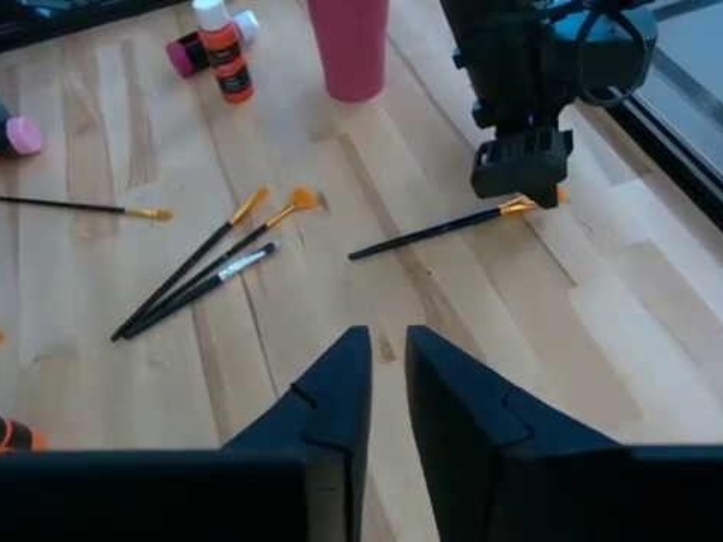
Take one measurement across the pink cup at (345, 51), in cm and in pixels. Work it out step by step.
Actual size ≈ 5.9 cm
Endpoints: (320, 51), (384, 51)
Apparent size = 384 − 320 = 64 px
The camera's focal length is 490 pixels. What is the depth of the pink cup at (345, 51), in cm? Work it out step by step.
Depth = focal length × actual size / apparent size = 490 × 5.9 / 64 = 45.2 cm
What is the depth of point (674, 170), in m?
0.401
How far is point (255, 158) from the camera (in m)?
0.453
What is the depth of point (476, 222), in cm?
39.4
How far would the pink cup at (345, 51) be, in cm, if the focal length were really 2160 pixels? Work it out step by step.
Depth = focal length × actual size / apparent size = 2160 × 5.9 / 64 = 199.1 cm
